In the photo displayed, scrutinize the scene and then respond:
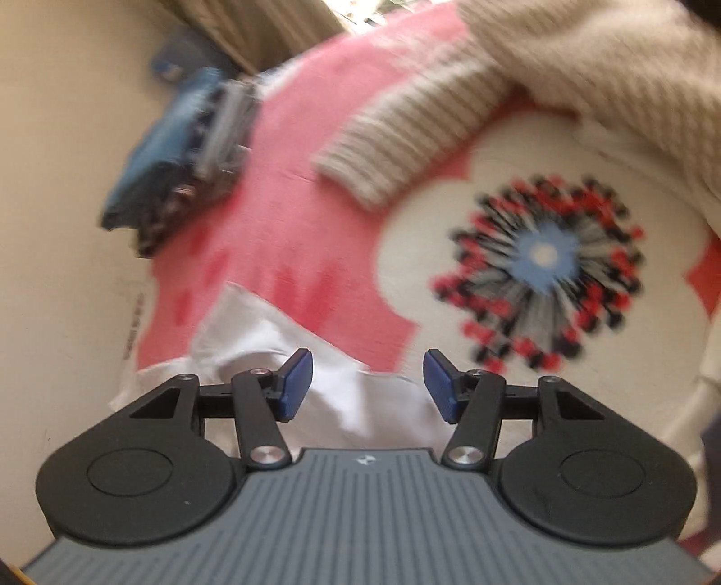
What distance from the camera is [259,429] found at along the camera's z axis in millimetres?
68

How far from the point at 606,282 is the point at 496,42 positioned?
0.18 m

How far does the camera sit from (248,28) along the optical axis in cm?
104.2

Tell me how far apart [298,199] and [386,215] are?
116 millimetres

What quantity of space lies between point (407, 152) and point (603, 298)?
0.17 m

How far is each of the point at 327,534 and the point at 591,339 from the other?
157 millimetres

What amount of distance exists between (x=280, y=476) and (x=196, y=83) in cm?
56.1

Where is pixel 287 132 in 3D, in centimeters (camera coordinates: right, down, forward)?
(-10.4, -21.0, 40.1)

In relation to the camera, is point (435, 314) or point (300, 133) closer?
point (435, 314)

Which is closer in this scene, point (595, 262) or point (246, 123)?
point (595, 262)

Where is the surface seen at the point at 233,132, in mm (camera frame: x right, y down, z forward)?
(-175, -211, 382)

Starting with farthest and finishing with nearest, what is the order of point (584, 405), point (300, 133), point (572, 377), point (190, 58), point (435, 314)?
point (190, 58) → point (300, 133) → point (435, 314) → point (572, 377) → point (584, 405)

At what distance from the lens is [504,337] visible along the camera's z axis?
16.8cm

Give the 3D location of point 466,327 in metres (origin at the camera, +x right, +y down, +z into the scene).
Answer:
(0.056, 0.020, 0.182)

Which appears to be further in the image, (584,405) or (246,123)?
(246,123)

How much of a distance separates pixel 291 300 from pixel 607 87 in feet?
0.88

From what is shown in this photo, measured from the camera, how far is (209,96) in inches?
14.96

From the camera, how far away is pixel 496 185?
0.677ft

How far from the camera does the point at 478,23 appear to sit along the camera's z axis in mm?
178

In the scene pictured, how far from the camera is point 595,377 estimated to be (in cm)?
13.2

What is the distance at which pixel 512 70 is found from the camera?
0.617 feet

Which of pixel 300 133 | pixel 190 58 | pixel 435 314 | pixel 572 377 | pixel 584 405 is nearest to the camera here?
pixel 584 405

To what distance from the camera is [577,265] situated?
160 mm
